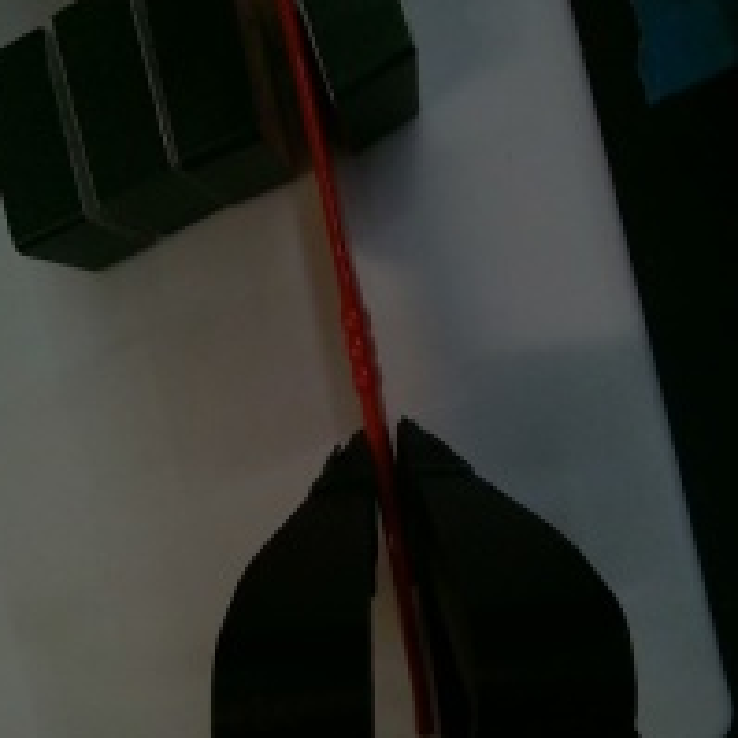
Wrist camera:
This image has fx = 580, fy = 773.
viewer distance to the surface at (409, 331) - 17.5 centimetres
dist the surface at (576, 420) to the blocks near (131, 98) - 13.6 centimetres
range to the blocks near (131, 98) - 14.2 centimetres
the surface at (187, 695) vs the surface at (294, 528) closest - the surface at (294, 528)
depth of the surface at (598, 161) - 17.0 centimetres
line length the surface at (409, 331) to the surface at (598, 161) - 6.6 centimetres
